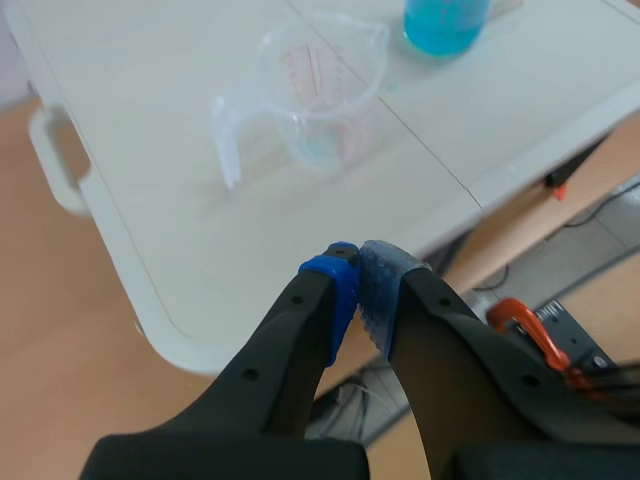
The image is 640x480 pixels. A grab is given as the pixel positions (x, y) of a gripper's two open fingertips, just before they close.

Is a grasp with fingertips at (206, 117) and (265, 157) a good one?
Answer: Yes

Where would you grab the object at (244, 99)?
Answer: [[228, 88], [246, 171]]

